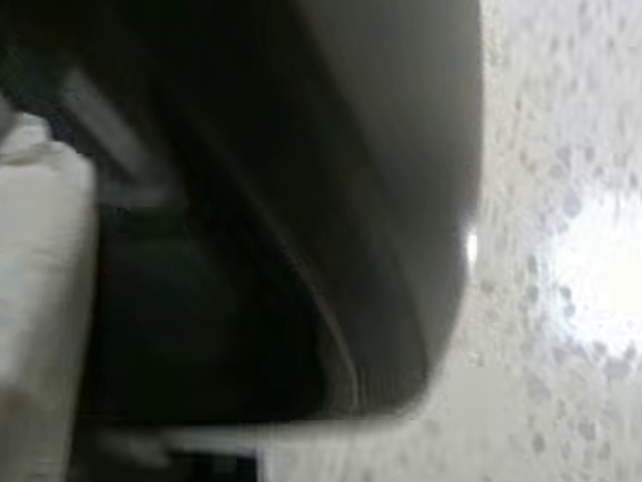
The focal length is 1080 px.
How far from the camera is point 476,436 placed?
0.22m

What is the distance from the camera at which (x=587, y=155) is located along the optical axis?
0.24m

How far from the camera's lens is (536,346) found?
0.22m

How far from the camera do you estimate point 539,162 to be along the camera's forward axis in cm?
24.1

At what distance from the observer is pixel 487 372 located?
0.22m

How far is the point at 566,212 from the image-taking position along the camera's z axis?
236 millimetres
